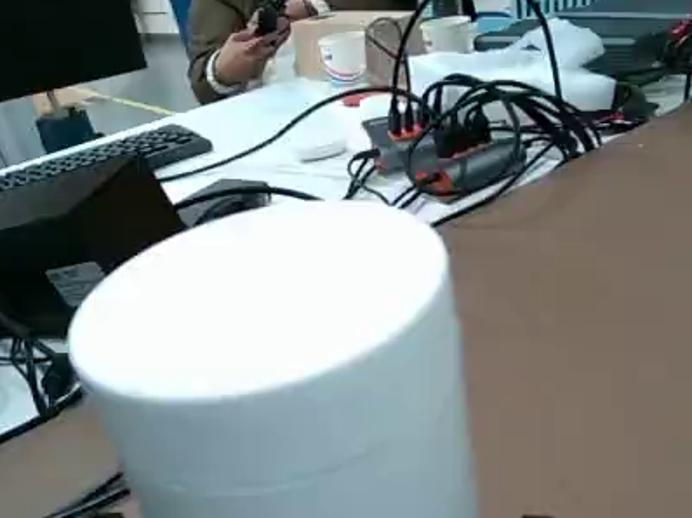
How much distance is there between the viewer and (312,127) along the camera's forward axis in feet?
2.947

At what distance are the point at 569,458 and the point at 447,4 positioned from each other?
3.307 ft

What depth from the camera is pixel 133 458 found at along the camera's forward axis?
9.2cm

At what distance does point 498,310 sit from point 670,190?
8.39 inches

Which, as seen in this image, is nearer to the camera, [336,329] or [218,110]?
[336,329]

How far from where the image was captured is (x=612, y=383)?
0.335 metres

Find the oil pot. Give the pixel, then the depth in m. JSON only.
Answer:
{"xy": [280, 454], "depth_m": 0.084}

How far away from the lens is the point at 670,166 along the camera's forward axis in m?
0.570

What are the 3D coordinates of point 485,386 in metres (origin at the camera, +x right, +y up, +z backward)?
(0.074, -0.068, -0.352)

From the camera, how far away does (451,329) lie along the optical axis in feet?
0.321

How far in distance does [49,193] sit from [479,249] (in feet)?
0.979

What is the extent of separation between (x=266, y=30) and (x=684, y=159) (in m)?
1.130

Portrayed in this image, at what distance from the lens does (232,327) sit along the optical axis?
9.2 centimetres

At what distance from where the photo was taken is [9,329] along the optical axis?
1.507 ft

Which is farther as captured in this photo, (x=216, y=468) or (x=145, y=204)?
(x=145, y=204)

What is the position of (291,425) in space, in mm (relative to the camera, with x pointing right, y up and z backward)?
(-7, -21, -83)

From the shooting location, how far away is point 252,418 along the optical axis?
3.21 inches

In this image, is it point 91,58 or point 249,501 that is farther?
point 91,58
